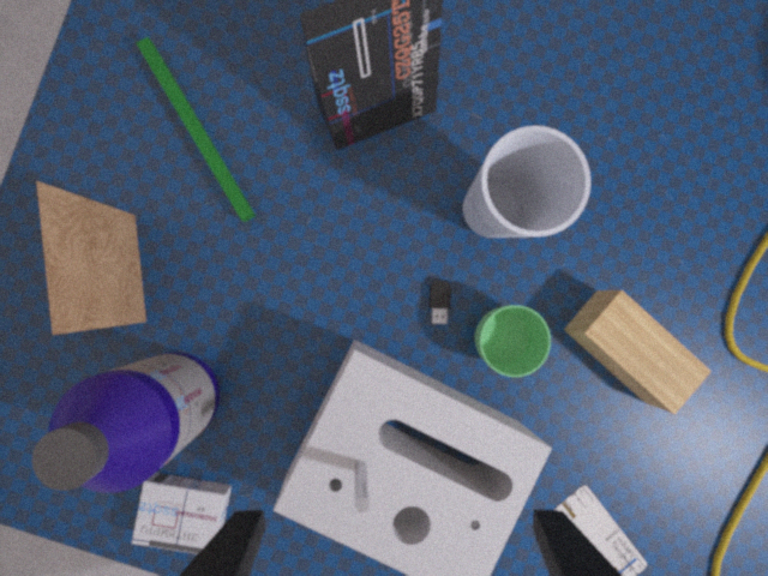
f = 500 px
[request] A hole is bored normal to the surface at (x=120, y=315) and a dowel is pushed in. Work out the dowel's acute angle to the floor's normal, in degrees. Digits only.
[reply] 90
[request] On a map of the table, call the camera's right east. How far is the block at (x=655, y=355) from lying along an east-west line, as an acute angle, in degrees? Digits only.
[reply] 42
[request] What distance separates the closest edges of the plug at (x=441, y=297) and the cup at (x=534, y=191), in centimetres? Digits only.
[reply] 5
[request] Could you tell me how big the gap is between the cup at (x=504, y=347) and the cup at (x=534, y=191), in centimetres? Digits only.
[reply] 5
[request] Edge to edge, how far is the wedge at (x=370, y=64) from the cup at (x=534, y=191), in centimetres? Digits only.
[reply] 7
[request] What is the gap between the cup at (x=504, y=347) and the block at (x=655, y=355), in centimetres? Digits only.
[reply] 3
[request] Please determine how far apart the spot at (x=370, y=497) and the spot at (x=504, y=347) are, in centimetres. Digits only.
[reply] 16
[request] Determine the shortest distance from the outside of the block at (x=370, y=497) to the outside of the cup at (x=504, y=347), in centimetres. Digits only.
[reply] 3
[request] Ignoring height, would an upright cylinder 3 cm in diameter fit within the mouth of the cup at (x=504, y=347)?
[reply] yes
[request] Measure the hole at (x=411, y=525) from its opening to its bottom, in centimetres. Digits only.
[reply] 3
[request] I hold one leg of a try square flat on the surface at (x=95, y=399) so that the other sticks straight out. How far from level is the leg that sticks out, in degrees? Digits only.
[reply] 35
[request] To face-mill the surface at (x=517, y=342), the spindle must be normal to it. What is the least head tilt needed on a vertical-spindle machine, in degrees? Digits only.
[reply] 0
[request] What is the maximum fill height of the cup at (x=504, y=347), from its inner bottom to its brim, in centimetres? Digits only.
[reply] 3
